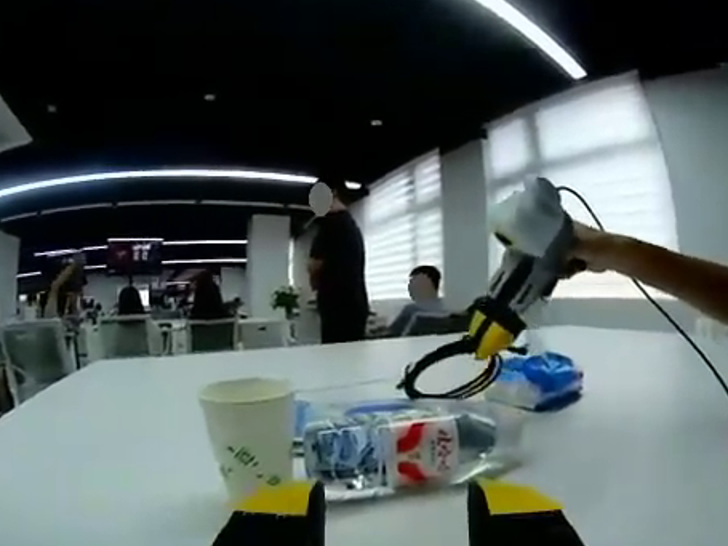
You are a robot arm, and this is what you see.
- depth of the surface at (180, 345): 273.6 cm
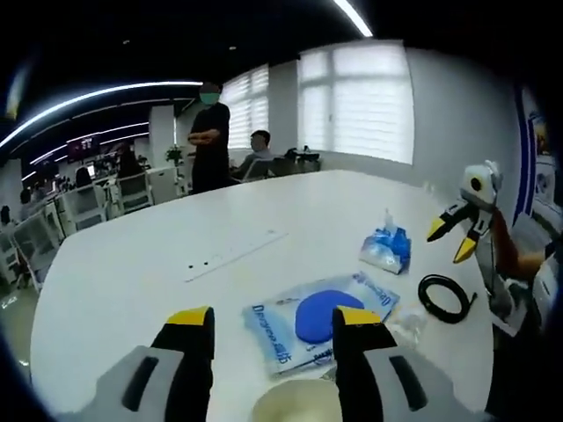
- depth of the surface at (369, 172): 213.4 cm
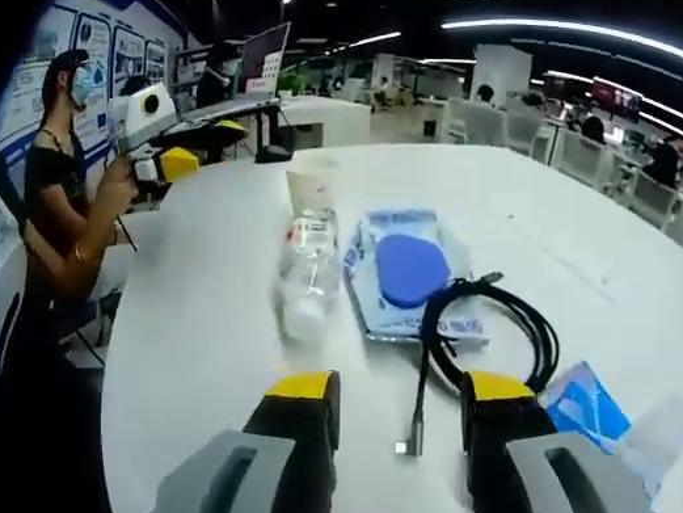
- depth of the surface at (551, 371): 16.8 cm
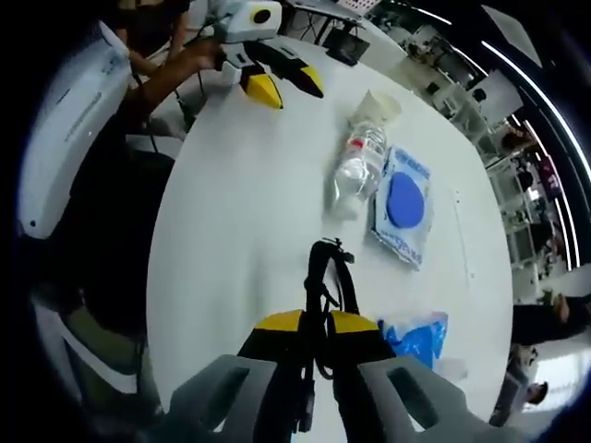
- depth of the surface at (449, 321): 33.0 cm
